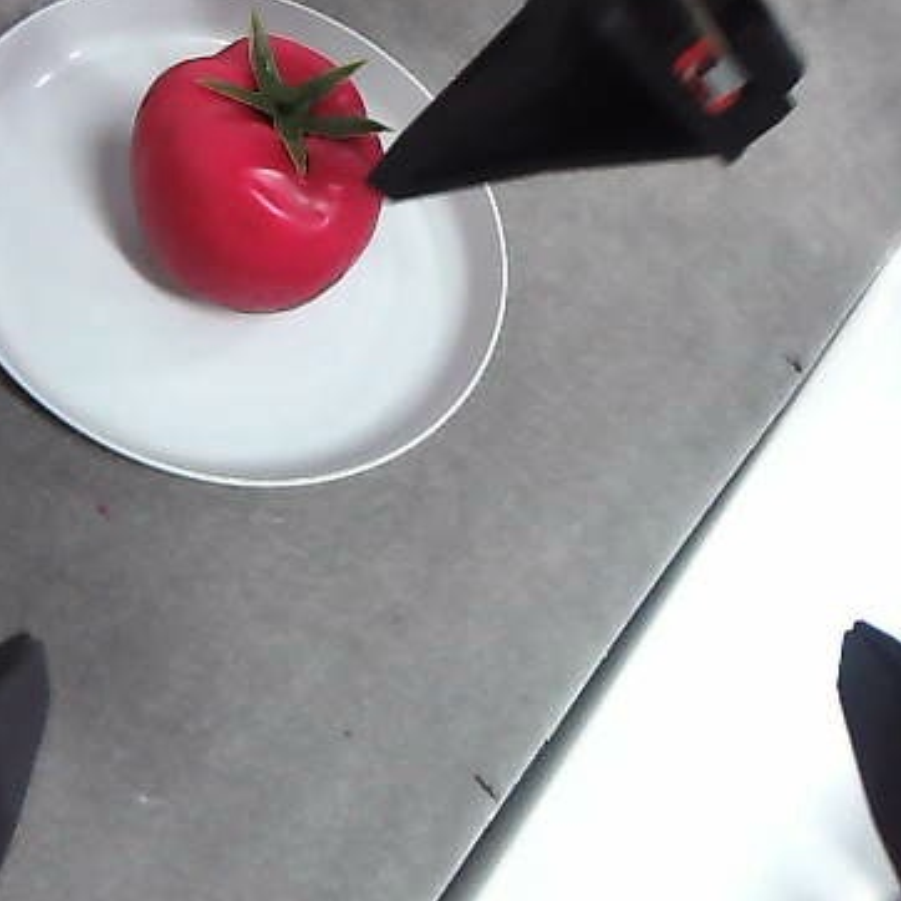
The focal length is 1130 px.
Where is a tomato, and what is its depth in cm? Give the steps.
Position in the image: (255, 150)
Edge pixels: (257, 21), (257, 309)
Span in the image = 309 - 21 = 288 px
Physical span ≈ 8.6 cm
Distance from the camera = focal length · physical span / span in the image = 1130 · 8.6 / 288 = 33.7 cm
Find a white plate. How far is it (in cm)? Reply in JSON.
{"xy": [304, 396], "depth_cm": 37.1}
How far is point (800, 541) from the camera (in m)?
0.43
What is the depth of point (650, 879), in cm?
35.3
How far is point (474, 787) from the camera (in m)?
0.34
